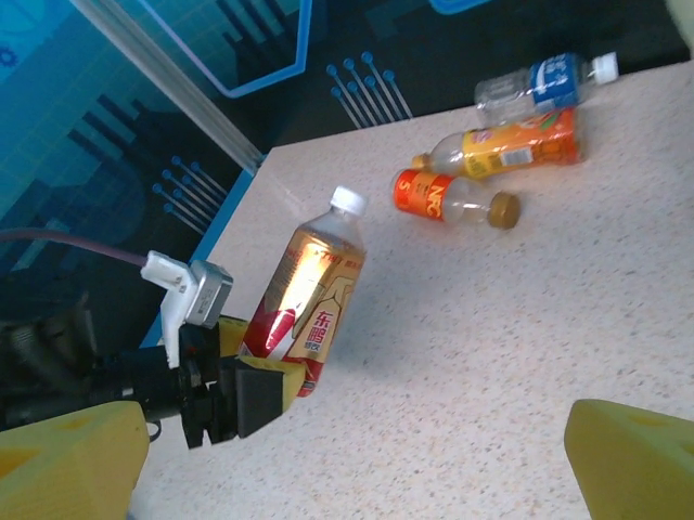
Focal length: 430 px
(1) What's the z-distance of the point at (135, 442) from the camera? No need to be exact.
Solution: 0.09 metres from the camera.
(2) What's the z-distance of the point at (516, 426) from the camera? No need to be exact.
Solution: 0.37 metres from the camera.
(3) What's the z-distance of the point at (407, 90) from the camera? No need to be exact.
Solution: 0.67 metres from the camera.
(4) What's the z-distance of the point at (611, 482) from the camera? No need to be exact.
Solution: 0.08 metres from the camera.
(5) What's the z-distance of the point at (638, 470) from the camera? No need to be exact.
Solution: 0.07 metres from the camera.
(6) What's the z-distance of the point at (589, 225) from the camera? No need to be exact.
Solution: 0.44 metres from the camera.
